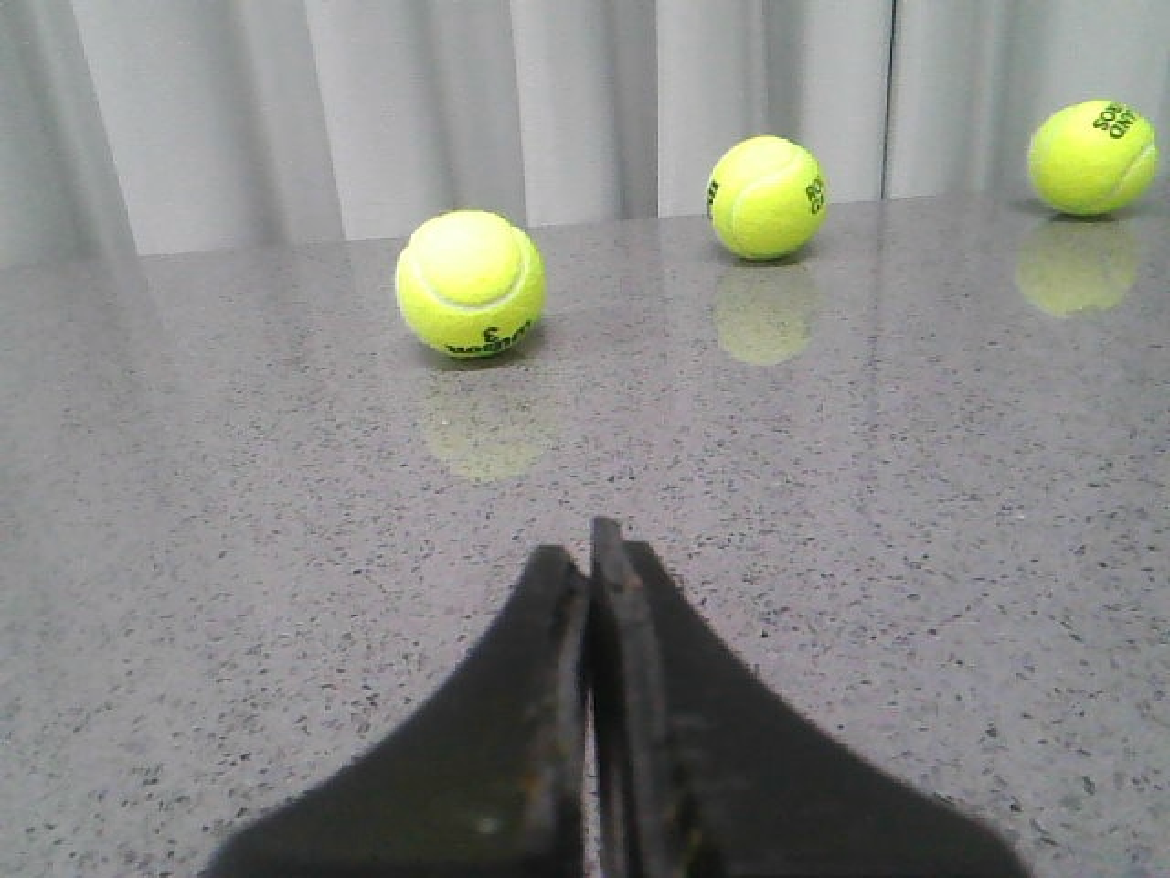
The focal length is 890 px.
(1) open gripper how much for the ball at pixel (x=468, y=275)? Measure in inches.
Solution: Somewhere near 2.6 inches.
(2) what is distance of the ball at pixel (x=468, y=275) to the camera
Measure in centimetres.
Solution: 38.7 centimetres from the camera.
